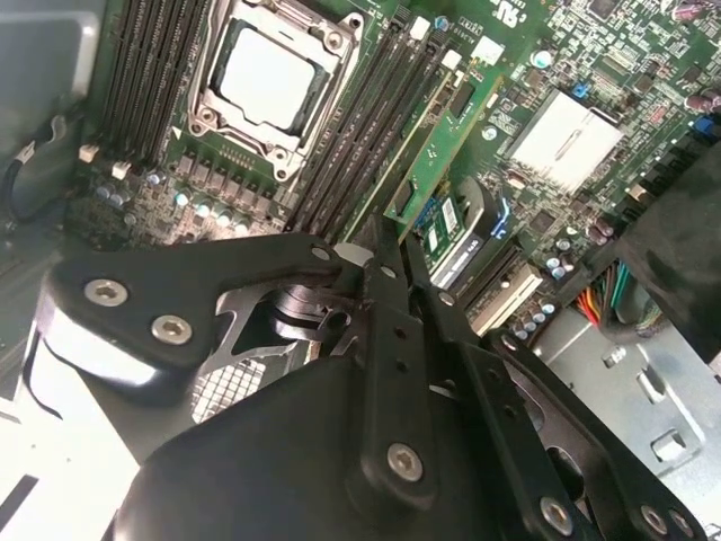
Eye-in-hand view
camera to the CPU socket at (270, 80) distance pls
Roughly is fine.
=> 240 mm.
Report the depth value at point (339, 495). Roughly is fine.
=> 64 mm.
I want to know how far point (545, 65) is from the camera. Roughly is fine.
=> 224 mm.
